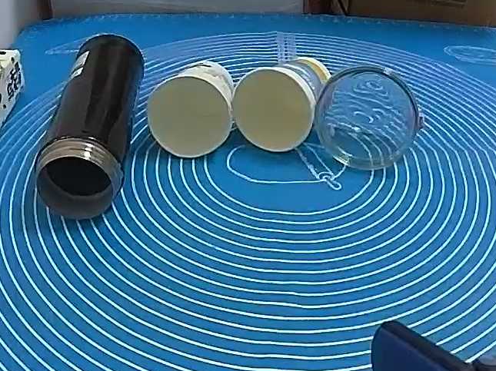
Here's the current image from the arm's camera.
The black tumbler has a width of 0.06 m.
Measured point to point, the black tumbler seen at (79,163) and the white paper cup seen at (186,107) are 0.10 m apart.
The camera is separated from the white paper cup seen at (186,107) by 0.46 m.
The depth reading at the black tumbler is 0.40 m.
